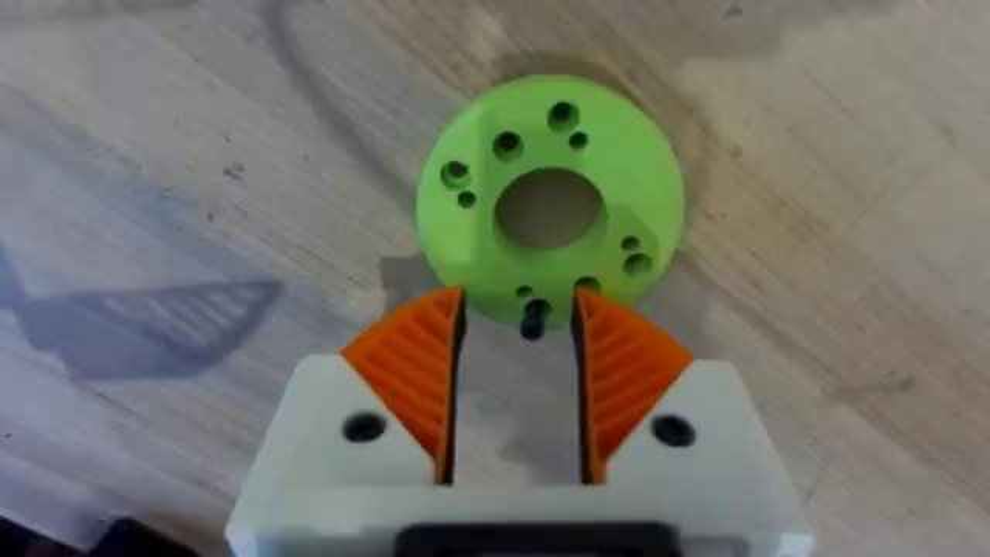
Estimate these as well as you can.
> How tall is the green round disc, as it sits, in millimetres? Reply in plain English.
It stands 21 mm high.
